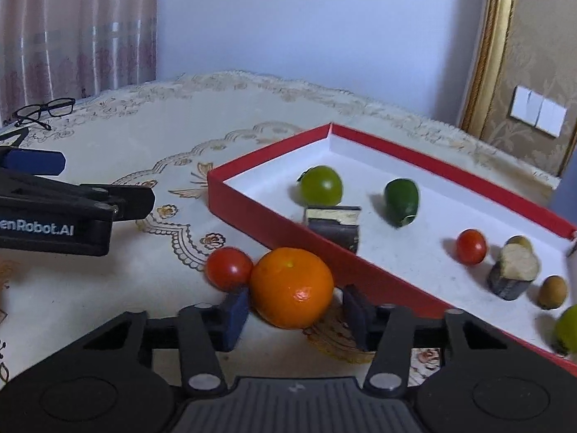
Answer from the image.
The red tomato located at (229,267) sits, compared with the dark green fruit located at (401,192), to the left in the photo.
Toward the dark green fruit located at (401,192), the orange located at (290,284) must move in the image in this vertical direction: up.
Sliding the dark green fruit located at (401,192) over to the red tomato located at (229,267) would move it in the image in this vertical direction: down.
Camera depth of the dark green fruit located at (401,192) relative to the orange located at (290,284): farther.
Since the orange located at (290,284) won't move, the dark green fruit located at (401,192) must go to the left in the image to meet it.
